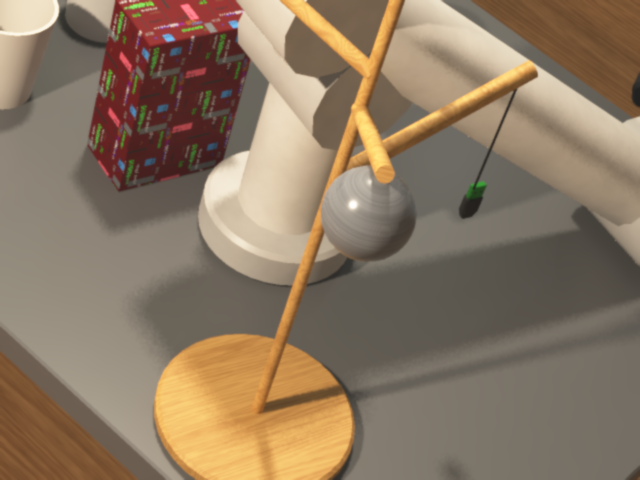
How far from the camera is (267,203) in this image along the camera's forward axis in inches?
54.66

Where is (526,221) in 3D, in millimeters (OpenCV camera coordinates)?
(187, -17, 1544)

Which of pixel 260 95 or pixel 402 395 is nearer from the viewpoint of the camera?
pixel 402 395

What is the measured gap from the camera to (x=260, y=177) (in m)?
1.380

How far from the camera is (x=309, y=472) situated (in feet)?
4.167

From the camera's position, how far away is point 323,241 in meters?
1.413

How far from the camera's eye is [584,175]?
4.648 ft

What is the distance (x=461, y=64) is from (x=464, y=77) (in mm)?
11

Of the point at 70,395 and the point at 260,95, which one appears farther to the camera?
the point at 260,95

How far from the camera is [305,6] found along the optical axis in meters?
1.059

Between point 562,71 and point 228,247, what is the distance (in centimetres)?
48.0

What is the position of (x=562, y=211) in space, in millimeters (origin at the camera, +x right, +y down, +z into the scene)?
(222, -26, 1565)

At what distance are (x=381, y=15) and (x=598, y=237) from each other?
1.375 feet

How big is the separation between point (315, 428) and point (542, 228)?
0.352 m

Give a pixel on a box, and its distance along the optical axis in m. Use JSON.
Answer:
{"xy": [167, 89], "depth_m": 1.382}

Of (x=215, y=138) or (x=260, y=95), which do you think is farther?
(x=260, y=95)

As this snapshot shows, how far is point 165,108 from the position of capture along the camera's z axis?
4.586ft

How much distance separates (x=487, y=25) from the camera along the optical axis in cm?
173.7

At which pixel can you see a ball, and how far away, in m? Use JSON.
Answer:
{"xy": [368, 215], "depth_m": 0.980}
